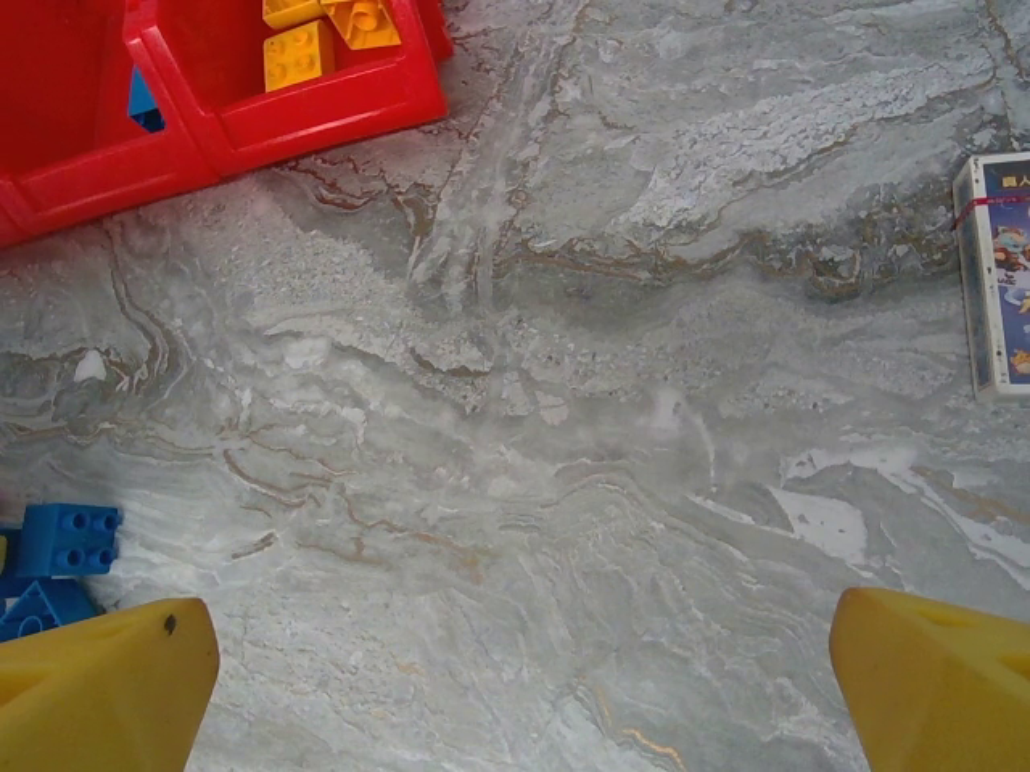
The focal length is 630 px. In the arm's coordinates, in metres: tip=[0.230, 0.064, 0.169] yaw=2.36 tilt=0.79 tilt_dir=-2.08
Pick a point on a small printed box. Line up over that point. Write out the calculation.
Small printed box: at (1000, 272)
Where the gripper would land: (634, 601)
Gap right in the image ≈ 0.135 m
Gap up in the image ≈ 0.106 m
Image right, in the arm's axes = (cos(yaw), sin(yaw)) = (cos(2.36), sin(2.36)) = (-0.710, 0.704)
Image up, in the arm's axes = (-sin(yaw), cos(yaw)) = (-0.704, -0.710)
Move = gap right · image right + gap up · image up = 0.135 · (-0.710, 0.704) + 0.106 · (-0.704, -0.710) = (-0.170, 0.020) m
Target = tip + move = (0.230, 0.064) + (-0.170, 0.020) = (0.060, 0.084) m
Length of the move = √((-0.170)² + 0.020²) = 0.171 m
Lined up to begin with (within 0.02 m)? 0.171 ≥ 0.02, so no
